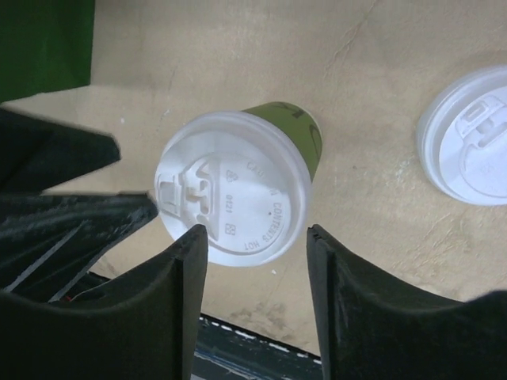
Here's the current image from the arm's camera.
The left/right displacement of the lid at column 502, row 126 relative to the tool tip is 14.6 cm to the right.
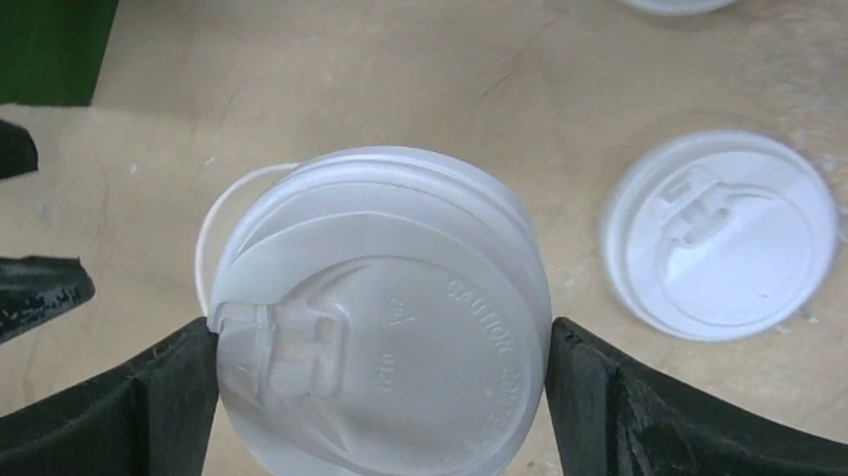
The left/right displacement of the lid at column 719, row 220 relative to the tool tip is 13.4 cm to the right.
